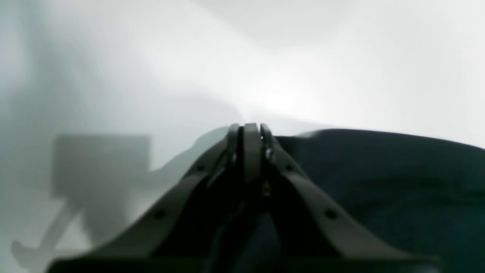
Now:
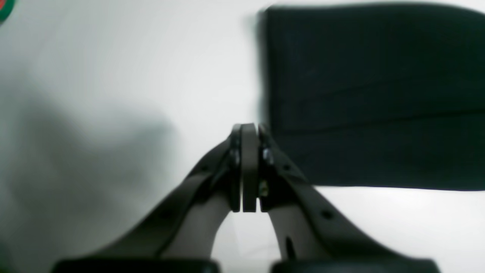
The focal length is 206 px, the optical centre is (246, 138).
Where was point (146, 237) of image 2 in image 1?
on the gripper
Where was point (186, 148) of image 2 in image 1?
out of view
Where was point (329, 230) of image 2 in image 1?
on the gripper
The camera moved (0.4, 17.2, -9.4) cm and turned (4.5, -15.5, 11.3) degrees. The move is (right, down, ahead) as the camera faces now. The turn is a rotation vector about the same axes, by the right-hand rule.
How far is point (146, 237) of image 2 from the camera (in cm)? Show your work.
In image 1: it moves with the camera, so can't triangulate
Estimated depth ~ 5.4 cm
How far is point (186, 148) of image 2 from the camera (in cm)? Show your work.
In image 1: out of view, so can't triangulate
Estimated depth ~ 21.0 cm
